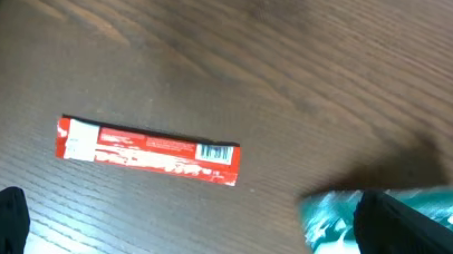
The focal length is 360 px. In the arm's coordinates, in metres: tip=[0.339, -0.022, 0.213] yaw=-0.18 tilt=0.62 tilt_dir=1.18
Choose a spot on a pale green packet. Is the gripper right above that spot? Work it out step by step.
Pale green packet: pixel (331, 236)
Going straight down, the gripper lands at: (149, 158)
Error right in the picture ≈ 0.157 m
Error up in the picture ≈ -0.066 m
Picture right, in the arm's axes = (cos(yaw), sin(yaw)) = (cos(-0.18), sin(-0.18)) = (0.984, -0.179)
Picture up, in the arm's axes = (-sin(yaw), cos(yaw)) = (0.179, 0.984)
Move = error right × picture right + error up × picture up = 0.157 × (0.984, -0.179) + (-0.066) × (0.179, 0.984) = (0.143, -0.093) m
Goal = tip + move = (0.339, -0.022) + (0.143, -0.093) = (0.482, -0.115) m
Length of the move = √(0.143² + (-0.093)²) = 0.171 m
Lined up (within 0.02 m)? 0.171 ≥ 0.02, so no
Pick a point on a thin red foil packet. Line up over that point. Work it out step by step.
Thin red foil packet: pixel (188, 157)
Going straight down, the gripper lands at: (149, 158)
Error right in the picture ≈ 0.033 m
Error up in the picture ≈ 0.001 m
Picture right, in the arm's axes = (cos(yaw), sin(yaw)) = (cos(-0.18), sin(-0.18)) = (0.984, -0.179)
Picture up, in the arm's axes = (-sin(yaw), cos(yaw)) = (0.179, 0.984)
Move = error right × picture right + error up × picture up = 0.033 × (0.984, -0.179) + 0.001 × (0.179, 0.984) = (0.033, -0.005) m
Goal = tip + move = (0.339, -0.022) + (0.033, -0.005) = (0.372, -0.027) m
Length of the move = √(0.033² + (-0.005)²) = 0.033 m
Lined up before the move (within 0.02 m)? 0.033 ≥ 0.02, so no
